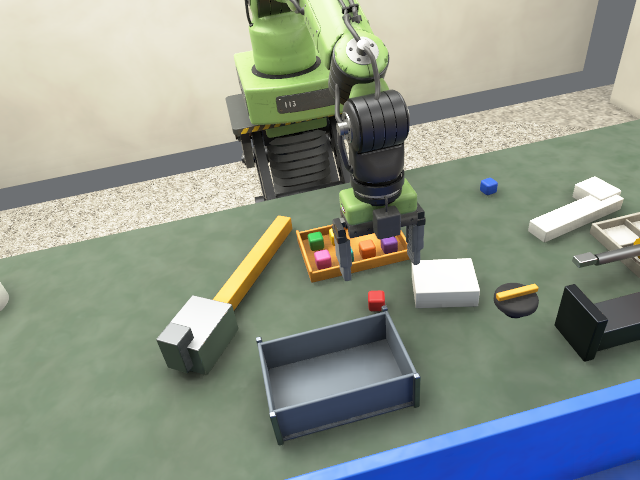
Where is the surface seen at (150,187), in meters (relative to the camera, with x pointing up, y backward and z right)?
(0.275, -2.661, -0.889)

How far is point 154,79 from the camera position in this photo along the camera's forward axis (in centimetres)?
266.1

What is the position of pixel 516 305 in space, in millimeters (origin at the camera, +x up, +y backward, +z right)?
(-79, -609, 236)

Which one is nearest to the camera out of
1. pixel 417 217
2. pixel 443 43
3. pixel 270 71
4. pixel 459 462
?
pixel 459 462

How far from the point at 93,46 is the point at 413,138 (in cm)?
169.9

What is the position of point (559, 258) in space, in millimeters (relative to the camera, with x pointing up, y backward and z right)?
(-31, -844, 398)

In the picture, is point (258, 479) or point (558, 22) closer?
point (258, 479)

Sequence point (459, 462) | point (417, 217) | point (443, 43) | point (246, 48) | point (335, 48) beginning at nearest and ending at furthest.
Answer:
point (459, 462)
point (335, 48)
point (417, 217)
point (246, 48)
point (443, 43)

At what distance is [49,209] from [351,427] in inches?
96.29

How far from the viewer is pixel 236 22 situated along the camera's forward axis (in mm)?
2588

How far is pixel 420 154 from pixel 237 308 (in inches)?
78.75

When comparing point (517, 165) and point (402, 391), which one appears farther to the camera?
point (517, 165)

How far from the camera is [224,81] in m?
2.751

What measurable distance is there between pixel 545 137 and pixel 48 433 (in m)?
2.611

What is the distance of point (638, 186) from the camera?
97.5 centimetres

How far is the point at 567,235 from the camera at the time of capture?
2.909ft

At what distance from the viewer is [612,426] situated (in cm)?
49.6

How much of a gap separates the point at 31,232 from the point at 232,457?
7.364ft

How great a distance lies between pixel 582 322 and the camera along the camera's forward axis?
0.666 m

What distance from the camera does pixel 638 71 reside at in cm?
261.9

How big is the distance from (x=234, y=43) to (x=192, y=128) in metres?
0.529

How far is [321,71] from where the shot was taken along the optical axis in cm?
104.2

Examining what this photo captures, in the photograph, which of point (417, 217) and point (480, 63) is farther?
point (480, 63)
